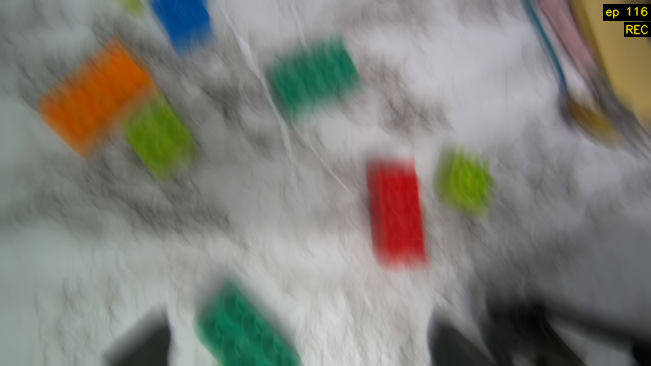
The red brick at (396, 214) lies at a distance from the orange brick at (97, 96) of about 8 inches.
